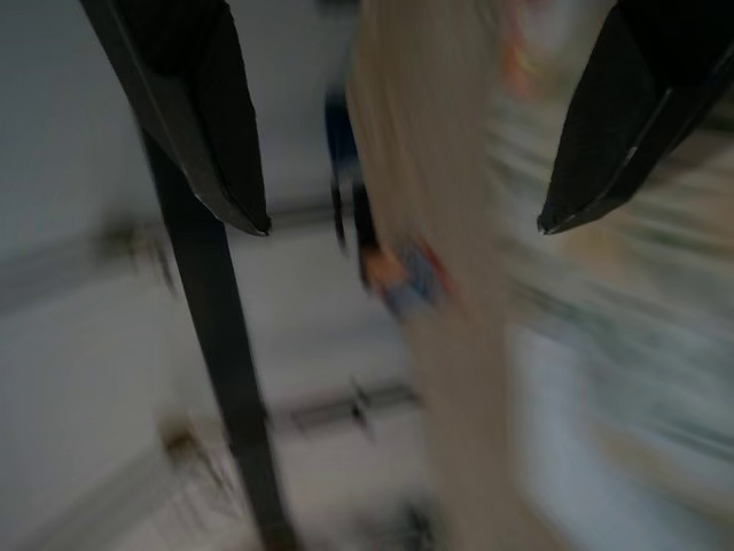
> How far away from the viewer does point 172,35 sit?
About 0.064 m.
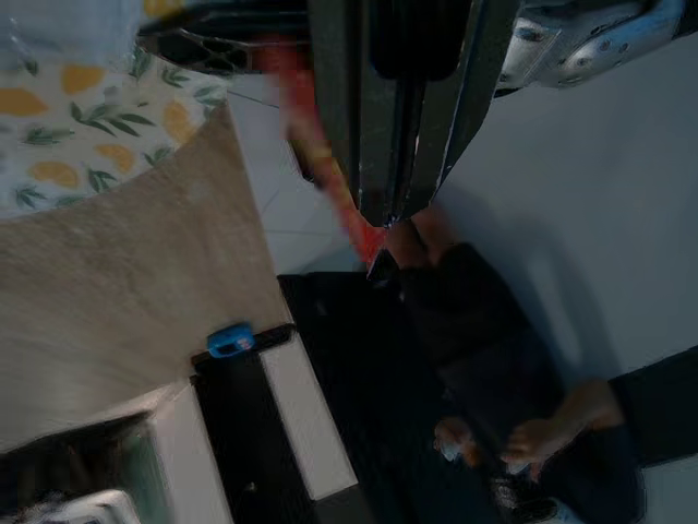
> How far away from the viewer does point 51,225 sit?
About 0.271 m.
